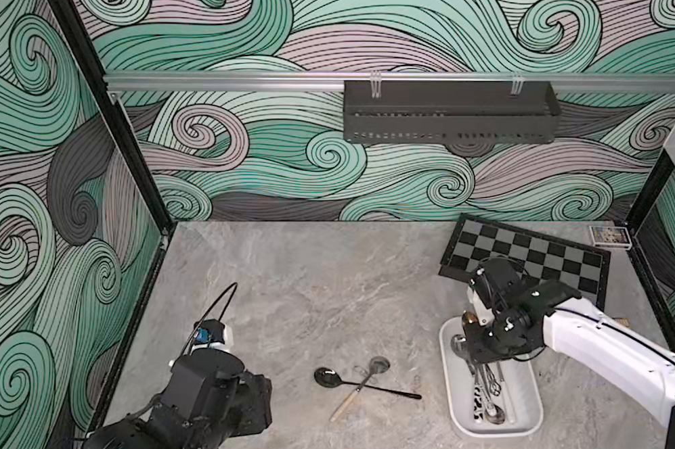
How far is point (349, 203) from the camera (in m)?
1.242
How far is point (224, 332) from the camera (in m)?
0.629
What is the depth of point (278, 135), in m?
1.100
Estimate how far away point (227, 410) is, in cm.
52.6
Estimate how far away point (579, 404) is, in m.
0.933
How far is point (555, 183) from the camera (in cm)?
119.6
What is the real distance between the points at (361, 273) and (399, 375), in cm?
27.6
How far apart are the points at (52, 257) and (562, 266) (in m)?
1.010
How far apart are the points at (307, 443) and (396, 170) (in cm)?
63.7
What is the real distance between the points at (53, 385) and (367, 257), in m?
0.667
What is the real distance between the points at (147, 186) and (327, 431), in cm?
71.7
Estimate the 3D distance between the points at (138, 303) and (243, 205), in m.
0.336
